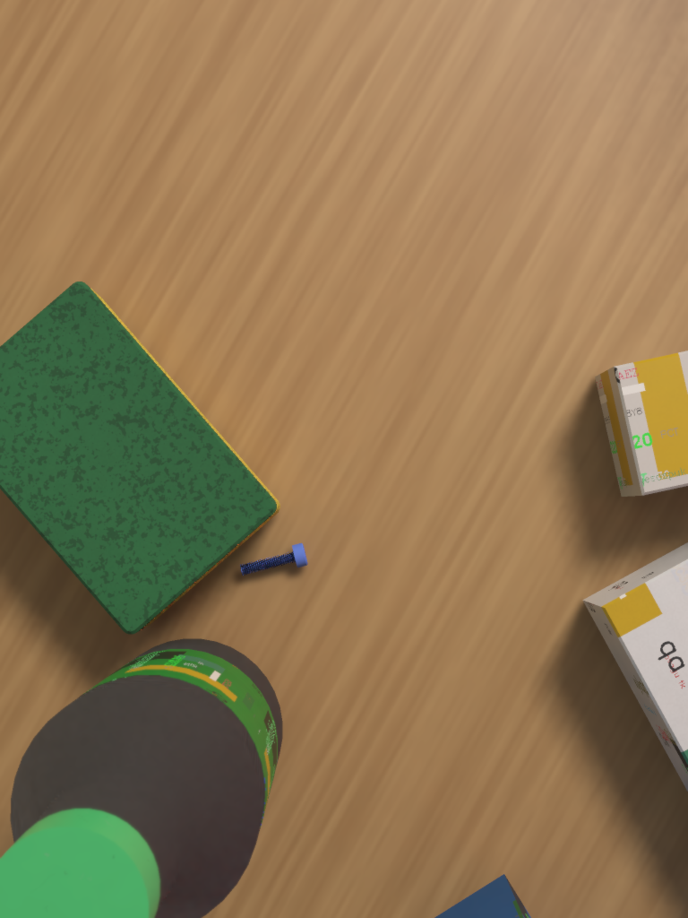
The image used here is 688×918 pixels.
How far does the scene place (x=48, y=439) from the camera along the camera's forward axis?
477 mm

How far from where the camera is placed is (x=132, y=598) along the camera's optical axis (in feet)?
1.560

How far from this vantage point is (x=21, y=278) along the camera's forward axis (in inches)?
20.15

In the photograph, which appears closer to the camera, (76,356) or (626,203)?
(76,356)

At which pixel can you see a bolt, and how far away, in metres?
(277,560), 0.503 metres

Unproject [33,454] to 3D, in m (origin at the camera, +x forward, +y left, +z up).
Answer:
(0.477, 0.096, 0.002)

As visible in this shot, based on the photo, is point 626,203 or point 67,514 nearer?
point 67,514

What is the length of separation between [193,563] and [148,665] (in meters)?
0.063

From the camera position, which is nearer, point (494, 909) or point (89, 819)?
point (89, 819)

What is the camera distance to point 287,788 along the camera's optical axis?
0.506 meters

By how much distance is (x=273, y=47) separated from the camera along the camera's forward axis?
1.688 feet

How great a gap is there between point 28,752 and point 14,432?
0.453 feet

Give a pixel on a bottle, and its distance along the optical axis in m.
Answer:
(145,790), 0.323 m

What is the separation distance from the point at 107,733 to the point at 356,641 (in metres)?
0.171

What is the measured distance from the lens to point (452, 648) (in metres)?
0.508

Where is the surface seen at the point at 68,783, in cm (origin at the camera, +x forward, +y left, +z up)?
(33.0, 5.9, -7.0)

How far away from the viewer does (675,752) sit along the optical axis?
48.4 cm

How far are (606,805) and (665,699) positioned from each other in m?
0.056

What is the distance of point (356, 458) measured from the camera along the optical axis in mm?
510
